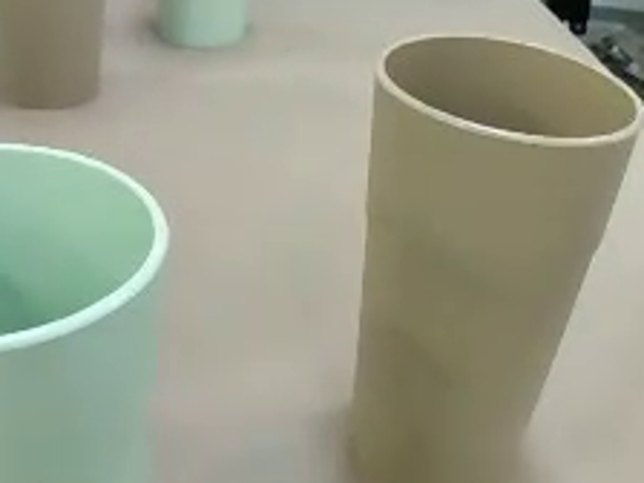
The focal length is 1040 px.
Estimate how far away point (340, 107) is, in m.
0.68
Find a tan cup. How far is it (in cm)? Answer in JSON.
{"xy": [501, 139], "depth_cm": 27.8}
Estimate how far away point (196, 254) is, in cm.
52.3
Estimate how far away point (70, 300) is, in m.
0.27
